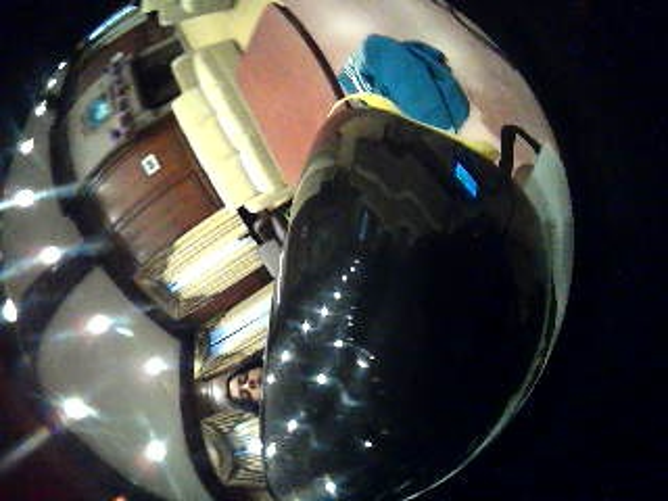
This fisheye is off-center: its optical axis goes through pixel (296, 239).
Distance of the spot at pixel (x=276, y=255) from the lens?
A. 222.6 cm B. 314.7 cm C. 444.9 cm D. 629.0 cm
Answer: A
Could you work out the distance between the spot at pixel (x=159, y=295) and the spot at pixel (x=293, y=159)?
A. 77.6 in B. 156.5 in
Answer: B
